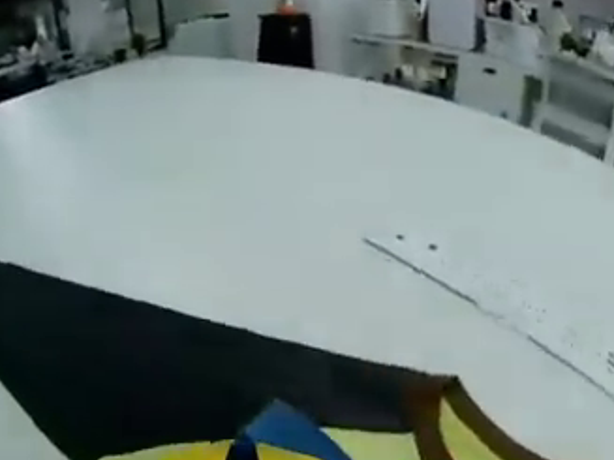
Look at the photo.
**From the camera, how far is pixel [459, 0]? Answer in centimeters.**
Close to 187.7 centimeters.

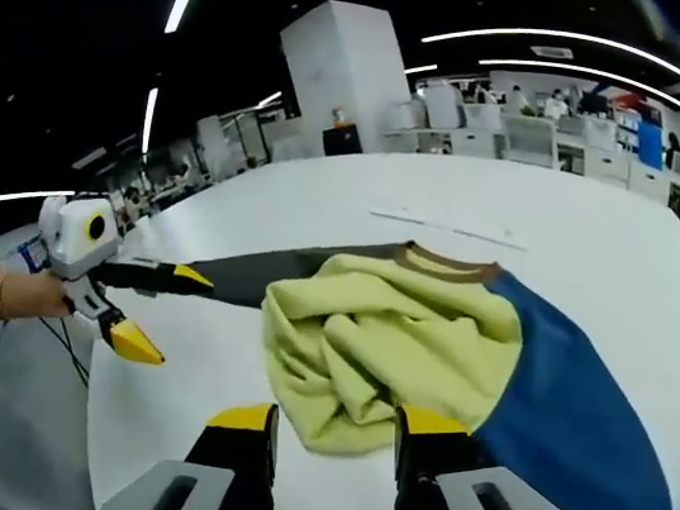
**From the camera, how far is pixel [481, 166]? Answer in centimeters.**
Close to 71.9 centimeters.

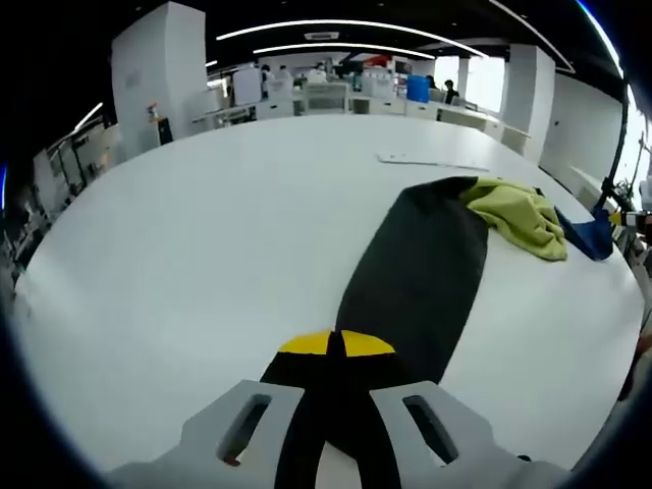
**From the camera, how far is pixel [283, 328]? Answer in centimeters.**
Close to 15.3 centimeters.

